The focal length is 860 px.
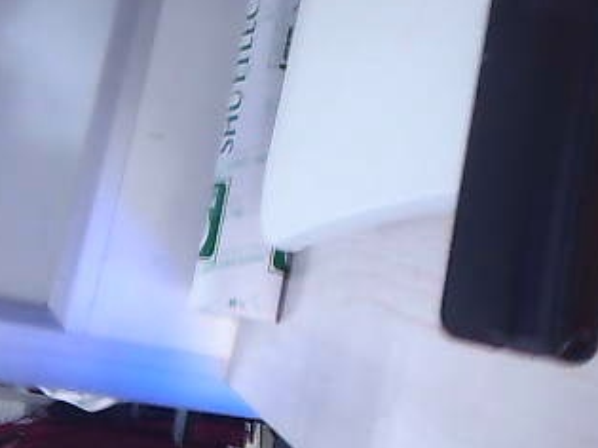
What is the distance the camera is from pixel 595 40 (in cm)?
20.9

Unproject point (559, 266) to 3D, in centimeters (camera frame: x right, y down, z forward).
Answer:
(6.1, 1.0, 19.9)

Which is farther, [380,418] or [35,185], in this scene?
[35,185]

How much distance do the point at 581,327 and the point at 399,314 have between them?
0.860 feet

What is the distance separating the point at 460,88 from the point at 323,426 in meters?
0.278

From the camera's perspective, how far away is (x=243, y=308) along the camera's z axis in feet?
2.057

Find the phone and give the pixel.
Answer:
(560, 86)

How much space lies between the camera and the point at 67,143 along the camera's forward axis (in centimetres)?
72.2

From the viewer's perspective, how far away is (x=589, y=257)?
192 millimetres

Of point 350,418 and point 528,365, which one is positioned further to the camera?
point 350,418

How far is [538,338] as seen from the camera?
7.82 inches

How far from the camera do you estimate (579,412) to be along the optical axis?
0.949ft

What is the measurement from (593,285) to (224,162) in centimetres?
46.4

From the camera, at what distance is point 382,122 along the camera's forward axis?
0.374 meters

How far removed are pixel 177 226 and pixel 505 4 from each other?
505 mm

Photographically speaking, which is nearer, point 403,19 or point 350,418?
point 403,19

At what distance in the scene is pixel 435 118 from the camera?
0.322 meters

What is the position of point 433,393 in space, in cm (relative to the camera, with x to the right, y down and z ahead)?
(6.2, 7.9, 39.6)
